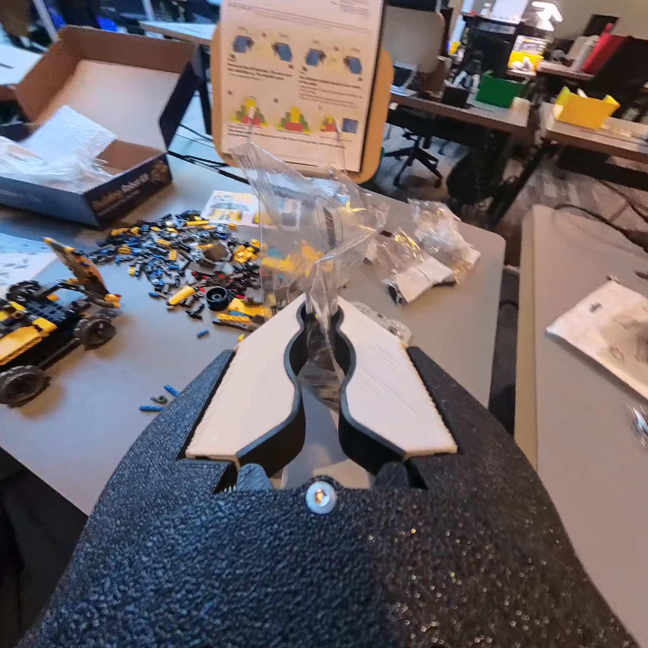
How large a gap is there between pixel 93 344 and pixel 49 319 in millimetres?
50

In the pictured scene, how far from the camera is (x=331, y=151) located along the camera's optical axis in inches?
22.04

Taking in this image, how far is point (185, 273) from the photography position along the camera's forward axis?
43.0cm

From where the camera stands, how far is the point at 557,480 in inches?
8.43

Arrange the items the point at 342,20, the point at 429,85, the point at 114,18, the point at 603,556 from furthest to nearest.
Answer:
1. the point at 114,18
2. the point at 429,85
3. the point at 342,20
4. the point at 603,556

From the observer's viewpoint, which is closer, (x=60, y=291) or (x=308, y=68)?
(x=60, y=291)

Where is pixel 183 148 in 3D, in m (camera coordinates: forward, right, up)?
(0.723, -0.375, 0.466)

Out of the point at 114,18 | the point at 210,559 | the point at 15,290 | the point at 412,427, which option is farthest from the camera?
the point at 114,18

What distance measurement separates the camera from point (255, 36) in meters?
0.492

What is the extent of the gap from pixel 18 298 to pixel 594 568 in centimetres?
61.1

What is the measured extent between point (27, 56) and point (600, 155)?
2.208 metres

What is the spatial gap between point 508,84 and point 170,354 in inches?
79.28

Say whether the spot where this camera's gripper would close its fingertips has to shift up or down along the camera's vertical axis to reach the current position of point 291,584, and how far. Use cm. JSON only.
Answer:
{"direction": "down", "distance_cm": 5.4}

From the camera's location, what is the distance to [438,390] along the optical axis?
3.15 inches

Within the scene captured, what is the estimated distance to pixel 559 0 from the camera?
3.670 m

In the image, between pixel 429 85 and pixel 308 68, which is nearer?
pixel 308 68

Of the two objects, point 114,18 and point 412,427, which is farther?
point 114,18

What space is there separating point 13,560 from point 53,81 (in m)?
0.898

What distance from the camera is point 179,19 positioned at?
3738mm

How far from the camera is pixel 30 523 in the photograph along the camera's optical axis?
0.295m

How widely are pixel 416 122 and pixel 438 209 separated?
1.346 m

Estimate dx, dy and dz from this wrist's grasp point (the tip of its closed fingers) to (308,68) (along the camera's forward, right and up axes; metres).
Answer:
(0.359, -0.028, 0.468)

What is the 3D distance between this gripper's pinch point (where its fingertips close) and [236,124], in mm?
567

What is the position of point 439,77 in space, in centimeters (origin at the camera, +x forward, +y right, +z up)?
(144.2, 61.5, 131.0)

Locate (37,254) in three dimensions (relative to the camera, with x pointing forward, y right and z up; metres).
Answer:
(0.414, -0.436, 0.105)

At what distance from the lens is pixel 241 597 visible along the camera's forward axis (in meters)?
0.040

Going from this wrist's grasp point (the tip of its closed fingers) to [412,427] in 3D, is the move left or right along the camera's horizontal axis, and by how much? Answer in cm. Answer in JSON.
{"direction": "right", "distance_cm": 2.3}
